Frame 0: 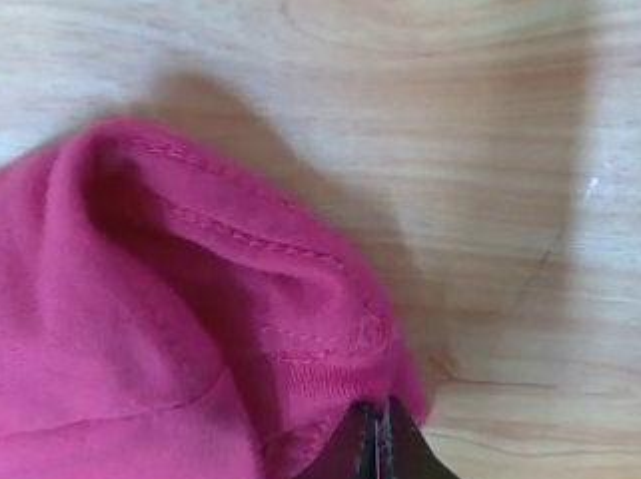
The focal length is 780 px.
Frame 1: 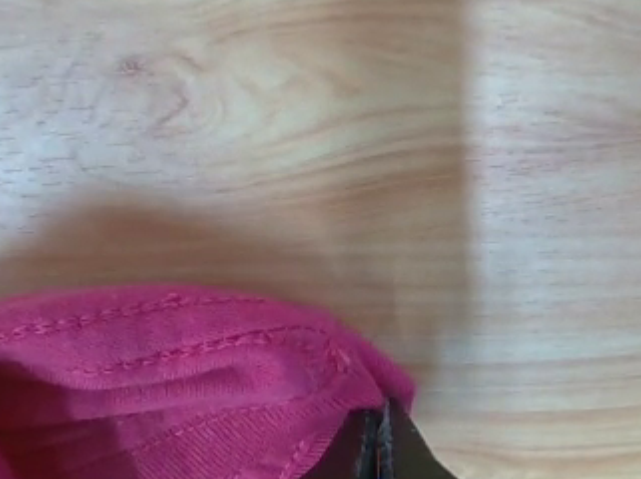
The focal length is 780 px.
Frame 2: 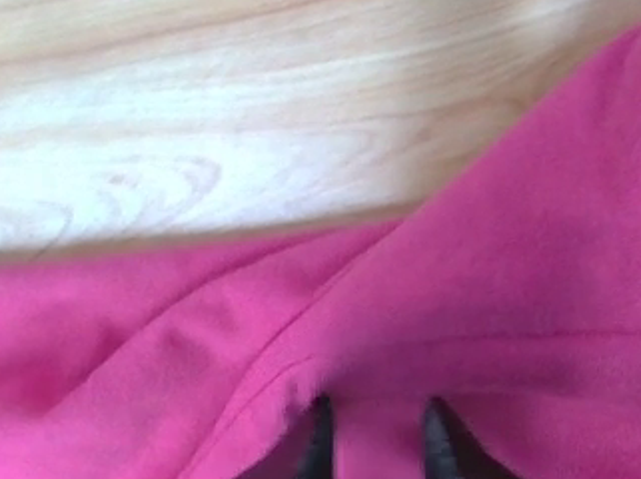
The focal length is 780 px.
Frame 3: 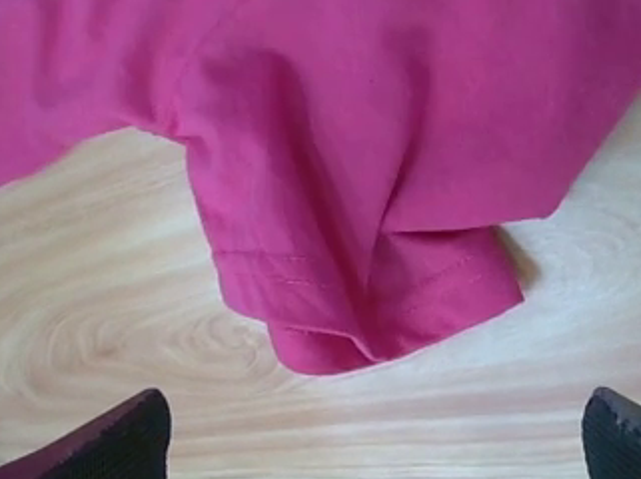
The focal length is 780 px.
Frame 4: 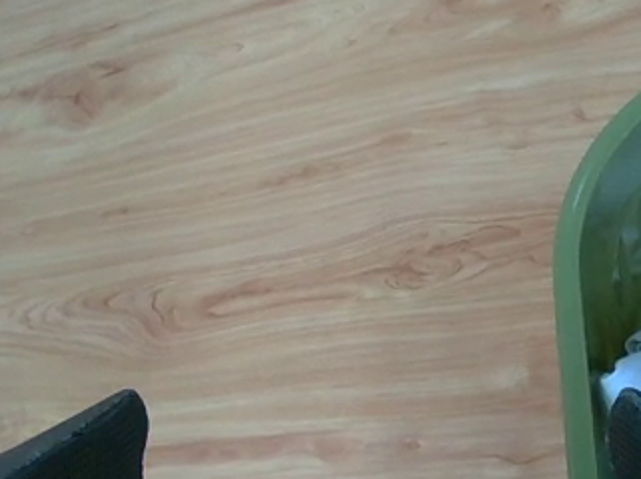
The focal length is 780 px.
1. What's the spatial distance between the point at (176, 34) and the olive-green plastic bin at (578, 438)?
Approximately 19.1 in.
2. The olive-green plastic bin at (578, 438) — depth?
Approximately 8.4 in.
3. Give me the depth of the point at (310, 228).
Approximately 19.5 in.
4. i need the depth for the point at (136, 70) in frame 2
Approximately 5.7 in.
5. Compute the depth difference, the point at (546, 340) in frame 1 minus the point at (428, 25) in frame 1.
Approximately 0.9 in.
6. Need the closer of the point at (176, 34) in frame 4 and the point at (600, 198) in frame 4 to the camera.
The point at (600, 198) in frame 4.
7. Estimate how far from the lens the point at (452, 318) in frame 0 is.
Approximately 5.6 in.
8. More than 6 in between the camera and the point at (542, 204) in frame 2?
No.
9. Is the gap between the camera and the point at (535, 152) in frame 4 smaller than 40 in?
Yes.
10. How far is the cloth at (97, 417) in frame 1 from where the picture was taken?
Approximately 5.7 in.
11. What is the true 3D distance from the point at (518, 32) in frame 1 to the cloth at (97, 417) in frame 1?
Approximately 3.9 in.
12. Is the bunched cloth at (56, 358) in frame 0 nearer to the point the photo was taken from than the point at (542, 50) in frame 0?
No.
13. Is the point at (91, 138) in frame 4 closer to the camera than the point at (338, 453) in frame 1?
No.
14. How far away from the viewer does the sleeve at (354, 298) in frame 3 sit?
Approximately 9.8 in.
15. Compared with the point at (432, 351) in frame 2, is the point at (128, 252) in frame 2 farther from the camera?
Yes.
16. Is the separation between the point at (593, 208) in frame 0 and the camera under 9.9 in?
Yes.
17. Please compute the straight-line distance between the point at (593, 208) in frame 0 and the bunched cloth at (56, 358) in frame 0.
Approximately 3.9 in.
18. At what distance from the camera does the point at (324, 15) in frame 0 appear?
Approximately 4.9 in.
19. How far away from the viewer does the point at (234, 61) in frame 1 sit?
Approximately 4.8 in.
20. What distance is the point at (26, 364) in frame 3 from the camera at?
Approximately 14.6 in.
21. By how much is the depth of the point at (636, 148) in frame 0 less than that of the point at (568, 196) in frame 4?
4.7 in.
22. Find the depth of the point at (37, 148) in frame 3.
Approximately 12.5 in.
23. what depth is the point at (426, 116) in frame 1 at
Approximately 4.9 in.
